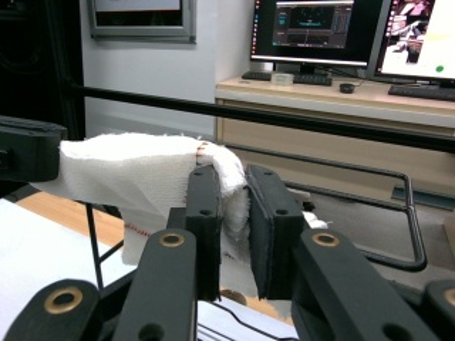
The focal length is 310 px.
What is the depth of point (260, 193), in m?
0.08
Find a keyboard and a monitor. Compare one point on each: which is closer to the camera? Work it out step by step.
Keyboard: at (425, 93), depth: about 124.3 cm
Monitor: at (310, 31), depth: about 155.6 cm
Comparison: 124.3 < 155.6
Answer: keyboard
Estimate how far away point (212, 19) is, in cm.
133.9
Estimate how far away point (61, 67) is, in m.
1.46
